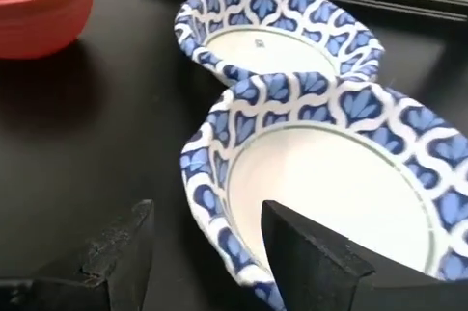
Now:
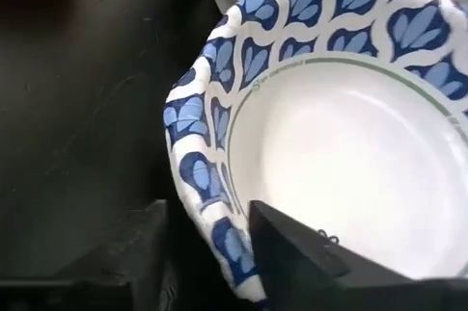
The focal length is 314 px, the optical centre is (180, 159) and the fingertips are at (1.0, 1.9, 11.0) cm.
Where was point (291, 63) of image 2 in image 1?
[272, 128]
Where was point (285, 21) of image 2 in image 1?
[264, 99]
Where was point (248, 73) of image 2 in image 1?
[240, 135]
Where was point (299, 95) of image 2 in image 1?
[281, 152]
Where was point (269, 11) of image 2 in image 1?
[252, 92]
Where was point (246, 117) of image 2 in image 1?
[240, 167]
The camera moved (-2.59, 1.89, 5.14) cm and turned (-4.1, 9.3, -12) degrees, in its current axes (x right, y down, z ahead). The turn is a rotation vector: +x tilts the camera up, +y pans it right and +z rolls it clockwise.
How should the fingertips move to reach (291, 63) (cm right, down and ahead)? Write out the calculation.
Same point in image 1: (272, 128)
Lens distortion: small
Corrected for the turn = (272, 128) rotated by (4.1, -9.3, 12) degrees = (226, 121)
Parallax in x = 226 - 291 = -65 px
Pixels from centre = 226 - 180 = 46 px
Depth = (focal length × move right - pixels from centre × move ahead) / parallax = (314 × (-2.59) - 46 × 5.14) / (-65) = (-813.26 - 236.44) / (-65) = -1049.7 / (-65) = 16.1 cm
Right of the camera = (x - centre x) × depth / focal length = (291 - 180) × 16.1 / 314 = 5.7 cm
Down from the camera = (y - centre y) × depth / focal length = (63 - 159) × 16.1 / 314 = -4.9 cm
From the fingertips = (right, down, depth) - fingertips = (5.7, -4.9, 16.1) - (1.0, 1.9, 11.0) = (4.7, -6.8, 5.1) cm
Between the fingers? no
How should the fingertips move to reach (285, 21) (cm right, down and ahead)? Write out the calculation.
Same point in image 1: (264, 99)
Lens distortion: small
Corrected for the turn = (264, 99) rotated by (4.1, -9.3, 12) degrees = (225, 91)
Parallax in y = 91 - 21 = 70 px
Pixels from centre = 91 - 159 = -68 px
Depth = (focal length × move down - pixels from centre × move ahead) / parallax = (314 × 1.89 - (-68) × 5.14) / 70 = (593.46 - (-349.52)) / 70 = 942.98 / 70 = 13.5 cm
Right of the camera = (x - centre x) × depth / focal length = (285 - 180) × 13.5 / 314 = 4.5 cm
Down from the camera = (y - centre y) × depth / focal length = (21 - 159) × 13.5 / 314 = -5.9 cm
From the fingertips = (right, down, depth) - fingertips = (4.5, -5.9, 13.5) - (1.0, 1.9, 11.0) = (3.5, -7.8, 2.5) cm
Between the fingers? no
